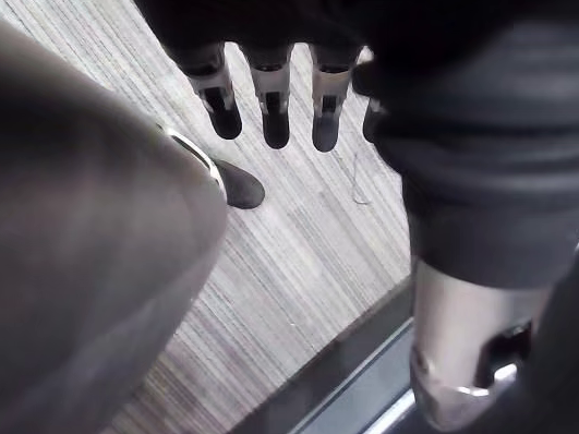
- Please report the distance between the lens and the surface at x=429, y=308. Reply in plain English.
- Looking through the camera, the surface at x=429, y=308 is about 8.6 centimeters away.
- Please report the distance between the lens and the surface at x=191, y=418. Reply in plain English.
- Looking through the camera, the surface at x=191, y=418 is about 58.8 centimeters away.
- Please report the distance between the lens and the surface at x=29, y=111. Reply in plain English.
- Looking through the camera, the surface at x=29, y=111 is about 9.1 centimeters away.
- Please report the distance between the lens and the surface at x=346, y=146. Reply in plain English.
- Looking through the camera, the surface at x=346, y=146 is about 62.5 centimeters away.
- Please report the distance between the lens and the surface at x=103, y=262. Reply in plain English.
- Looking through the camera, the surface at x=103, y=262 is about 10.7 centimeters away.
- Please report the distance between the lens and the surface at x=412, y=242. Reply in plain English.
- Looking through the camera, the surface at x=412, y=242 is about 8.4 centimeters away.
